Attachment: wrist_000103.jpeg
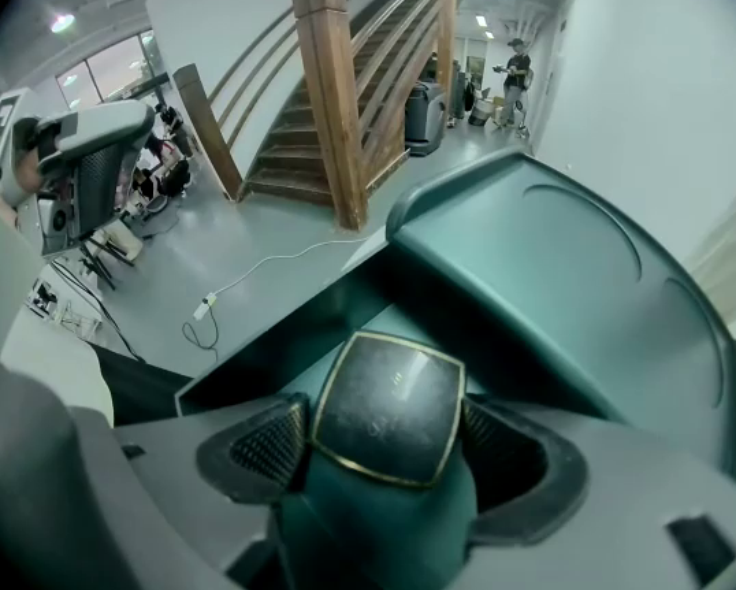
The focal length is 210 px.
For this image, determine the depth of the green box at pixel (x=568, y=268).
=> Estimated at 0.2 ft.
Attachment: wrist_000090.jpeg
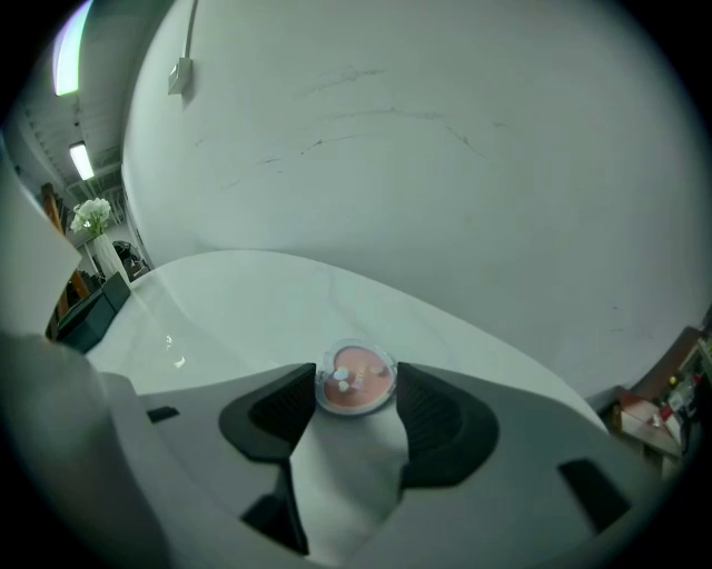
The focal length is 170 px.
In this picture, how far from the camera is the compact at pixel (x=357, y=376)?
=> It's roughly 0.3 ft from the lens.
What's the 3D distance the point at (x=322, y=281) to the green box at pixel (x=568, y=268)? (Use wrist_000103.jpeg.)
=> Straight line: 3.8 ft.
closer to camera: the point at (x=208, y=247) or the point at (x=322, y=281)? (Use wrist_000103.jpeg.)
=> The point at (x=322, y=281) sits closer.
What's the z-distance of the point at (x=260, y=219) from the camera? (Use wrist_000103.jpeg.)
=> Its depth is about 5.0 ft.
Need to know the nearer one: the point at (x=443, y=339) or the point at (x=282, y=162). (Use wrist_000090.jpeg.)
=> The point at (x=443, y=339) is the nearer one.
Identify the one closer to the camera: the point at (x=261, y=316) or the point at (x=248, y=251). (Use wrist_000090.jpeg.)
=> The point at (x=261, y=316), I think.
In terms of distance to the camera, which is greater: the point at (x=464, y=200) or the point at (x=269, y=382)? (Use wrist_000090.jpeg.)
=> The point at (x=464, y=200) is more distant.
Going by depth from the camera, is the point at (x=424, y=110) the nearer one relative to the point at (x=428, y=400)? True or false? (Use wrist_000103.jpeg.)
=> false
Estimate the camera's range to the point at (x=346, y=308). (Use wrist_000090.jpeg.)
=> 0.6 ft, roughly.
